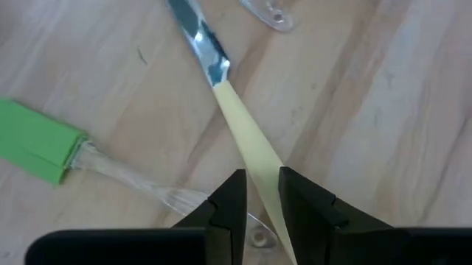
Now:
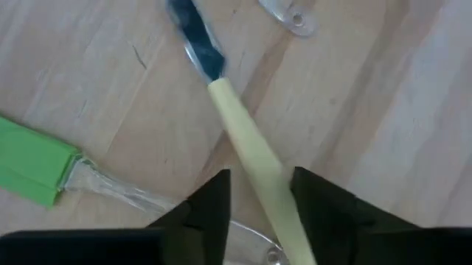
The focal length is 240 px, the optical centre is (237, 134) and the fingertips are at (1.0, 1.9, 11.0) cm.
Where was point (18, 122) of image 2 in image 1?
[35, 110]
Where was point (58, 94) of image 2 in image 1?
[72, 88]
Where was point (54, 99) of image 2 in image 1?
[68, 92]
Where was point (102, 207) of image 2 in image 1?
[102, 184]
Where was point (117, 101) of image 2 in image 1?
[120, 92]
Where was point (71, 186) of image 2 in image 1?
[76, 165]
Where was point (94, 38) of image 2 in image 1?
[106, 42]
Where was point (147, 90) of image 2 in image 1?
[147, 82]
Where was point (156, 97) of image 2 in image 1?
[154, 88]
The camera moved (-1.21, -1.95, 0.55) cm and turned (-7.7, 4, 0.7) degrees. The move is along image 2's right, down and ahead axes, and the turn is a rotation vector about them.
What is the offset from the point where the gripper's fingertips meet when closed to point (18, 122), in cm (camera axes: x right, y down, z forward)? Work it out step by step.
Same point in image 1: (35, 110)
Lens distortion: small
Corrected for the turn = (35, 110) rotated by (7.7, -4, -0.7) degrees = (-1, 77)
Shift in y = 77 − 122 = -45 px
Pixels from centre = 77 − 134 = -57 px
Depth = (focal length × move down − pixels from centre × move ahead) / shift = (240 × (-1.95) − (-57) × 0.55) / (-45) = (-468 − (-31.35)) / (-45) = -436.65 / (-45) = 9.7 cm
Right of the camera = (x − centre x) × depth / focal length = (18 − 237) × 9.7 / 240 = -8.9 cm
Down from the camera = (y − centre y) × depth / focal length = (122 − 134) × 9.7 / 240 = -0.5 cm
Offset = (right, down, depth) − fingertips = (-8.9, -0.5, 9.7) − (1.0, 1.9, 11.0) = (-9.9, -2.4, -1.3) cm
Between the fingers? no
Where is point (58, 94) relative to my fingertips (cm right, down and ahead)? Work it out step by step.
Same point in image 1: (72, 88)
Lens distortion: small
Corrected for the turn = (72, 88) rotated by (7.7, -4, -0.7) degrees = (38, 52)
Shift in y = 52 − 94 = -42 px
Pixels from centre = 52 − 134 = -82 px
Depth = (focal length × move down − pixels from centre × move ahead) / shift = (240 × (-1.95) − (-82) × 0.55) / (-42) = (-468 − (-45.1)) / (-42) = -422.9 / (-42) = 10.1 cm
Right of the camera ≈ -7.7 cm
Down from the camera ≈ -1.7 cm
Offset = (right, down, depth) − fingertips = (-7.7, -1.7, 10.1) − (1.0, 1.9, 11.0) = (-8.7, -3.6, -0.9) cm
Between the fingers? no
